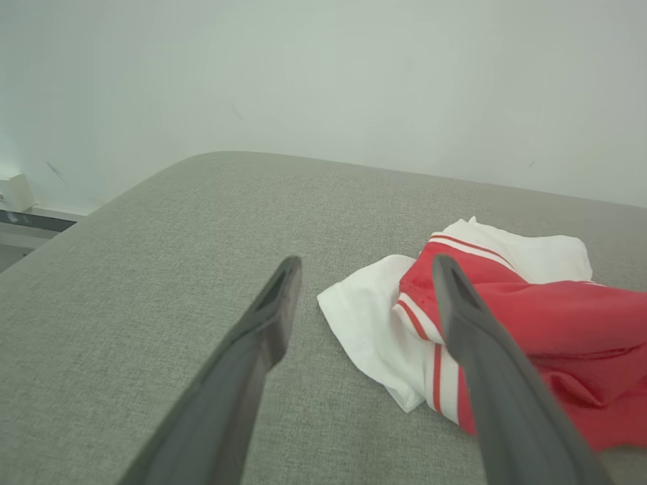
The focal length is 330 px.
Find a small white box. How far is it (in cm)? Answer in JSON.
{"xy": [4, 184], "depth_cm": 68.4}
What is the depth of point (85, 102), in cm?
63.6
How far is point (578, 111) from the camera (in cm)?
56.6
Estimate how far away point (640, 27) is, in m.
0.491
